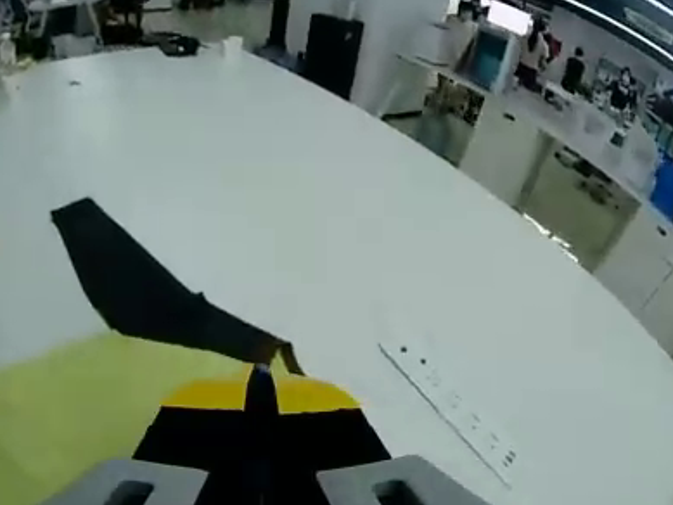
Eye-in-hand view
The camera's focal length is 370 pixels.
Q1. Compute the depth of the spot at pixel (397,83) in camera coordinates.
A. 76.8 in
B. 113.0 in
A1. B. 113.0 in

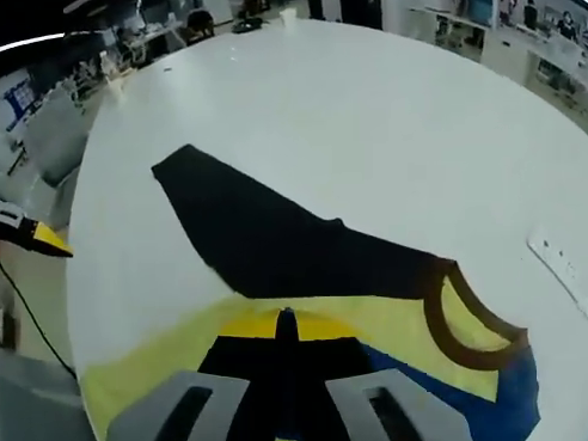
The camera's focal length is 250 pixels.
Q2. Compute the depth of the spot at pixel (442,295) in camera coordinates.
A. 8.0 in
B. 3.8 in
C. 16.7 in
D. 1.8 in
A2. A. 8.0 in

